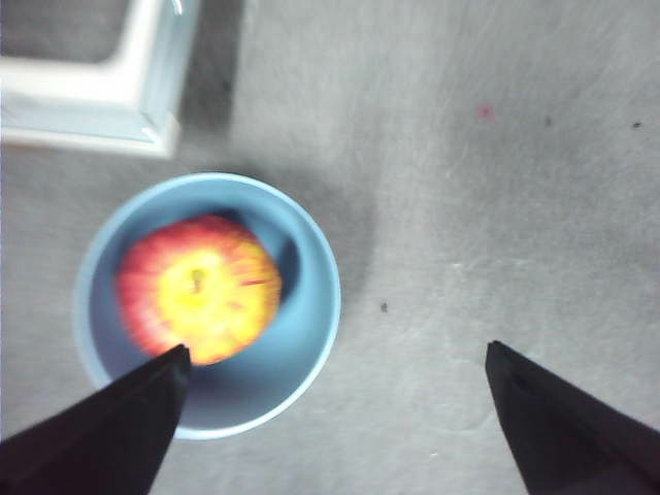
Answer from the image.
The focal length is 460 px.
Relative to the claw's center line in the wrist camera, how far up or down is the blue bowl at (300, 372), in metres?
down by 0.059 m
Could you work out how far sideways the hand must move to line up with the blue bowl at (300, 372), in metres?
left by 0.018 m
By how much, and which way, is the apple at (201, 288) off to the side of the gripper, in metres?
left by 0.062 m
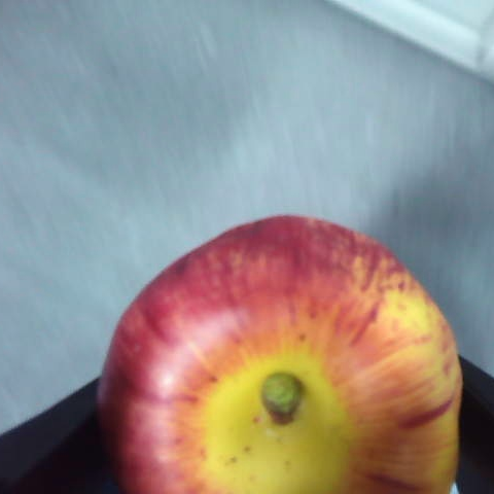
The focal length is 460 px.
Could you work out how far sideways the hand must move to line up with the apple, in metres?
left by 0.002 m
